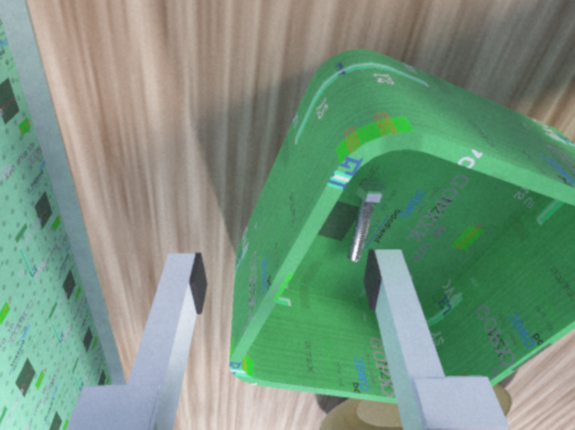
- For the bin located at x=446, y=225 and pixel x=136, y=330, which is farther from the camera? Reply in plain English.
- Pixel x=136, y=330, I'd say.
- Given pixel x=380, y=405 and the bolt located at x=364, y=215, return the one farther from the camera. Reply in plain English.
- Pixel x=380, y=405 is more distant.
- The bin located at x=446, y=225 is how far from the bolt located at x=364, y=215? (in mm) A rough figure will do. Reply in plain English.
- ~57 mm
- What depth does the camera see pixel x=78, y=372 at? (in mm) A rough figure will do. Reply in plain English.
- Close to 1155 mm.
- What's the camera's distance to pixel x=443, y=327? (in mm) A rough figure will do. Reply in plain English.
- Depth: 253 mm.
